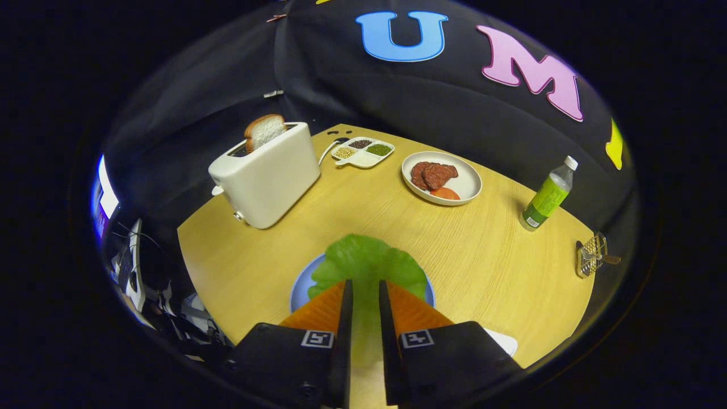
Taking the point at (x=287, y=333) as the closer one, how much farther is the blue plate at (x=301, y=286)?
about 16.6 centimetres
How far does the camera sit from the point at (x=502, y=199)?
about 39.1 centimetres
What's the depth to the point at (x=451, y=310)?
about 23.2 centimetres
